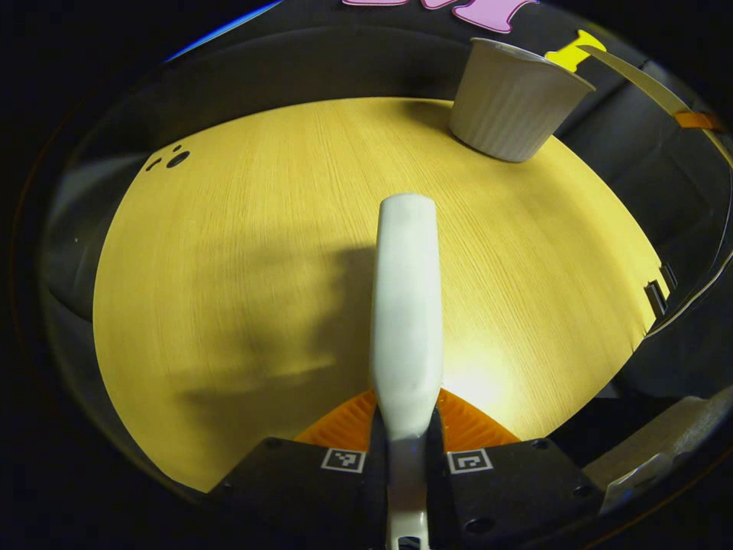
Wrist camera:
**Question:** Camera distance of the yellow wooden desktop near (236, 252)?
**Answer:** Maybe 22.2 centimetres.

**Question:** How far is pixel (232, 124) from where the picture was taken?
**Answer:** It's 32.0 centimetres away.

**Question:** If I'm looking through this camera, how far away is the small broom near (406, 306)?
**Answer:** Depth: 11.1 centimetres.

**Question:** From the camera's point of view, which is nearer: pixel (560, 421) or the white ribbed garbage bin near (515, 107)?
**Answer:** That's pixel (560, 421).

